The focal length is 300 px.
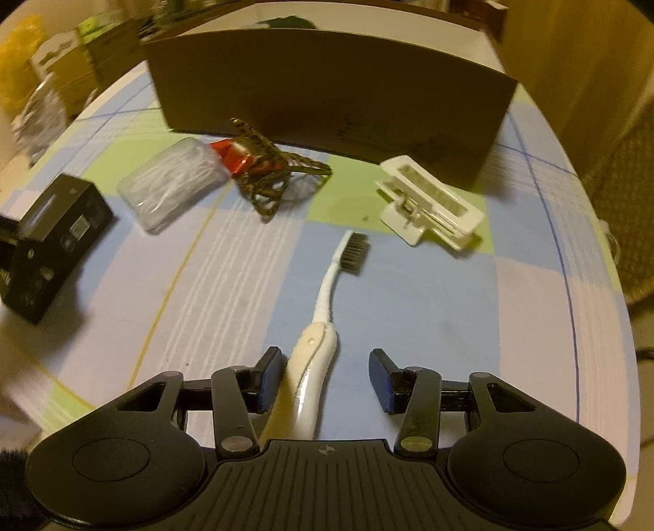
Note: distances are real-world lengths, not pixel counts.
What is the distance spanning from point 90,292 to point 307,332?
0.582ft

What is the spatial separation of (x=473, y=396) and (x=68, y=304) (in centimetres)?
27.3

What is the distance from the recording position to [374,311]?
18.6cm

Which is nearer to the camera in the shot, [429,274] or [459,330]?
[459,330]

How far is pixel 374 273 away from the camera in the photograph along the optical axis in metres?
0.200

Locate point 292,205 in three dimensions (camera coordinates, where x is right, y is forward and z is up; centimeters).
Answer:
(-2.7, 23.0, 5.9)

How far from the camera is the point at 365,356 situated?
0.171 meters

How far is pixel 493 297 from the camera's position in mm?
192

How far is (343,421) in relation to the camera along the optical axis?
152mm

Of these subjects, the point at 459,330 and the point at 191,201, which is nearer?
the point at 459,330

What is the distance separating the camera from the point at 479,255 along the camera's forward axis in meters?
0.210

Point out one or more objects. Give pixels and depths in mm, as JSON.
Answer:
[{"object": "large brown cardboard box", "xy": [327, 90], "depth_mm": 208}, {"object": "red wrapper", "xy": [232, 157], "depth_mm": 233}, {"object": "white toothbrush", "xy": [327, 294], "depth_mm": 187}, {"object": "white clip", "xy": [433, 204], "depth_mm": 197}]

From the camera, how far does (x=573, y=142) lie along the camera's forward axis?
0.612m

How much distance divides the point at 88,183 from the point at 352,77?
22.7cm

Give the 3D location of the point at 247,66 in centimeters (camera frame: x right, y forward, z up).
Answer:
(-6.7, 20.3, 18.0)

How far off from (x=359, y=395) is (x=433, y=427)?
0.329 feet

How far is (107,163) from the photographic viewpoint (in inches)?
10.62

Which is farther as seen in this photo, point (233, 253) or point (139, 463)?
point (233, 253)
